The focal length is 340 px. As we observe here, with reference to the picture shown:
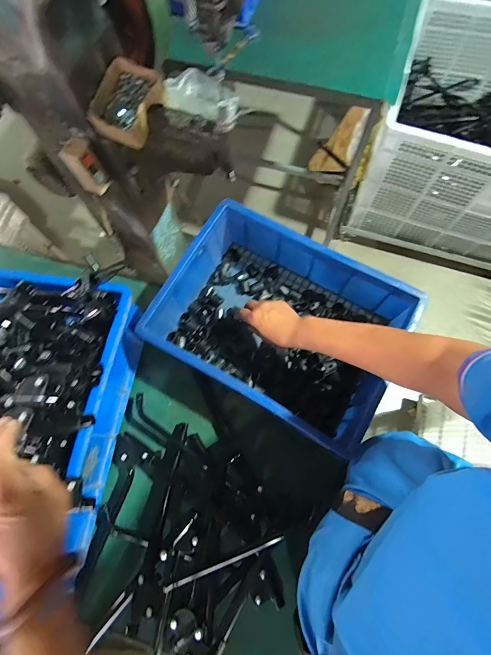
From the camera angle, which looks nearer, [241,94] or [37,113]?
[37,113]

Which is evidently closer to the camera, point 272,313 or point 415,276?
point 272,313

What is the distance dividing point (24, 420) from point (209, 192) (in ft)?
5.007

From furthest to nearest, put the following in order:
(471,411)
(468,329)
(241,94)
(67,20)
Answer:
1. (241,94)
2. (468,329)
3. (67,20)
4. (471,411)

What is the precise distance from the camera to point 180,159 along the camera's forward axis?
0.726m

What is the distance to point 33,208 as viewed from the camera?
200.2 centimetres

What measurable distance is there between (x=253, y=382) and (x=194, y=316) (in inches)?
7.40

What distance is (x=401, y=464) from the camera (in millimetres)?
441

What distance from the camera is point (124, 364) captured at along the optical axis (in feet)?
2.201

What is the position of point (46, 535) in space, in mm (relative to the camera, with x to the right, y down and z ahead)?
(-185, 194, 317)

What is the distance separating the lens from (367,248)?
1641 millimetres

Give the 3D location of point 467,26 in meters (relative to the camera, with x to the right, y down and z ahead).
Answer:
(0.825, -1.121, 1.267)

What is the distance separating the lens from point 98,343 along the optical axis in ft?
1.918

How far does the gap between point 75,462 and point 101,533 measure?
20.0 centimetres

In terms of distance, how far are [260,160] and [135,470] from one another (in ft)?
5.080

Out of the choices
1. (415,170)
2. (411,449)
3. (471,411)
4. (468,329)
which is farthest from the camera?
(468,329)

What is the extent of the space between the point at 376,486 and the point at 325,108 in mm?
2023

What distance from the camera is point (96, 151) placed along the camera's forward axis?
0.723 metres

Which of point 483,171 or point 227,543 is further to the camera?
point 483,171

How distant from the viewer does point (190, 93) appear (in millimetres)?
703

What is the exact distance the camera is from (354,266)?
601 millimetres

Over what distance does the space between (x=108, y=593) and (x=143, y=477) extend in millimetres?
190

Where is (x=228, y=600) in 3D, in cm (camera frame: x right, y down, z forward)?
(-2.8, 44.5, 55.5)
